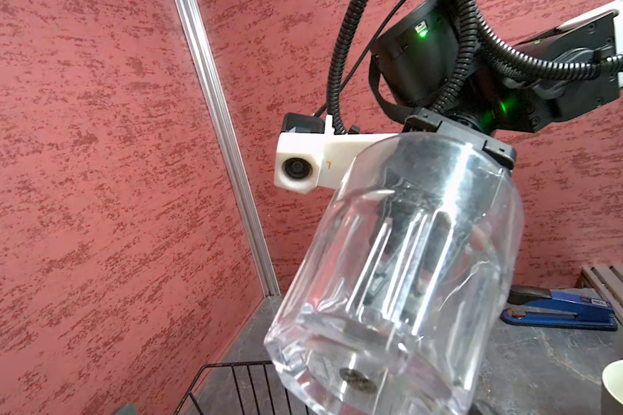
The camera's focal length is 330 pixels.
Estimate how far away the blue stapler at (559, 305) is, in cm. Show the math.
Actual span ~ 5.6 cm
Endpoints: (558, 327), (560, 292)
Span in pixels = sqrt((560 - 558)**2 + (327 - 292)**2) = 35 px
Depth = focal length * actual span / span in pixels = 330 * 5.6 / 35 = 52.8 cm
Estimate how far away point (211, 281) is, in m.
0.744
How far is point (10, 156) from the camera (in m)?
0.407
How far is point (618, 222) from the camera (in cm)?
63.1
